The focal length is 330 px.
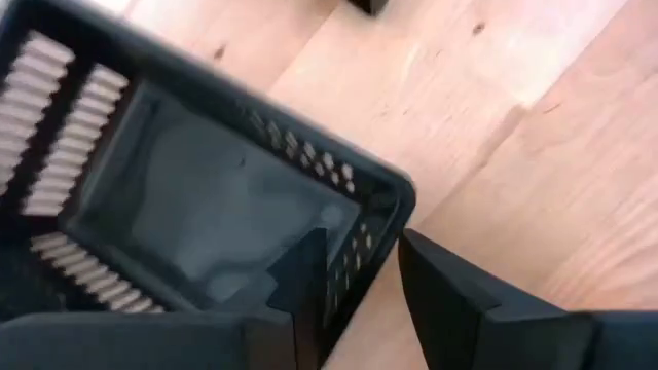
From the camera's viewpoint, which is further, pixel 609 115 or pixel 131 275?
pixel 131 275

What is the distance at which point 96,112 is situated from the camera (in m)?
0.163

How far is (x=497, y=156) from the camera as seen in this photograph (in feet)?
0.449

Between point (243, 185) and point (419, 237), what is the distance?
0.091m

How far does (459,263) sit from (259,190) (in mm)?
101

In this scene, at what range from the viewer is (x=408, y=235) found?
100 millimetres

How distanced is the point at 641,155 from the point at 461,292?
0.386 ft

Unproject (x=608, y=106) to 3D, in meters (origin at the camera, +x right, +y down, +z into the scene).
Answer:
(0.110, -0.032, 0.130)

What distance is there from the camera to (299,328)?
0.065 meters

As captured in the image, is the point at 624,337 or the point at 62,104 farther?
the point at 62,104

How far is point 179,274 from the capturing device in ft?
0.524

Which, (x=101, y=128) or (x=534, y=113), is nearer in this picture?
(x=534, y=113)

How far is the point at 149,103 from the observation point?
0.168 metres

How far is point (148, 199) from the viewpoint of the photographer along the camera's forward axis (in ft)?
0.546

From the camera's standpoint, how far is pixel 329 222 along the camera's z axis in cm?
14.6

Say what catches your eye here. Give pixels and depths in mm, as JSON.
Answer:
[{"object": "black basket", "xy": [195, 206], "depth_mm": 161}]

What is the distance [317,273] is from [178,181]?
11.2 centimetres

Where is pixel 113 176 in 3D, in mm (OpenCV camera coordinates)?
(-113, -6, 171)
